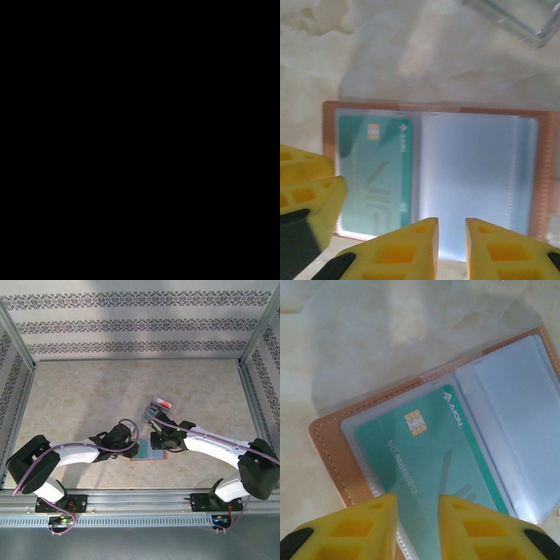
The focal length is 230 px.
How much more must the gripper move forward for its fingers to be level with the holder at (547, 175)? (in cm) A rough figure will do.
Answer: 5 centimeters
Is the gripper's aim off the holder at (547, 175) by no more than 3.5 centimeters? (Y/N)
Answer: N
